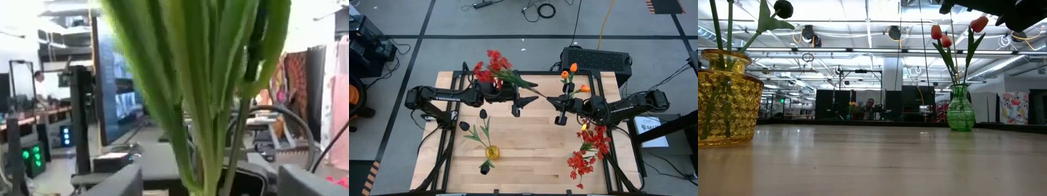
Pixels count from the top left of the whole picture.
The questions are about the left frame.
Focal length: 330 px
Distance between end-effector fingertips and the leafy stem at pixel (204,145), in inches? 0.6 inches
